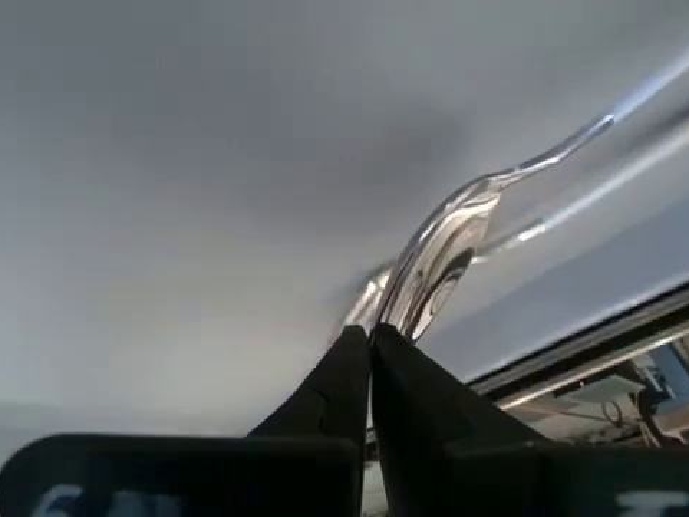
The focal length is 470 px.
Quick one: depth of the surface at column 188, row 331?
Roughly 15.8 centimetres from the viewpoint.
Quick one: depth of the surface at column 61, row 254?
Roughly 11.0 centimetres from the viewpoint.
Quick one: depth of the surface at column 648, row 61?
Roughly 11.1 centimetres from the viewpoint.
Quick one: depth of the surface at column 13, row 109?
Roughly 7.8 centimetres from the viewpoint.
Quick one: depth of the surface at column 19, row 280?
Roughly 11.4 centimetres from the viewpoint.
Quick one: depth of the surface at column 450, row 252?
Roughly 12.3 centimetres from the viewpoint.
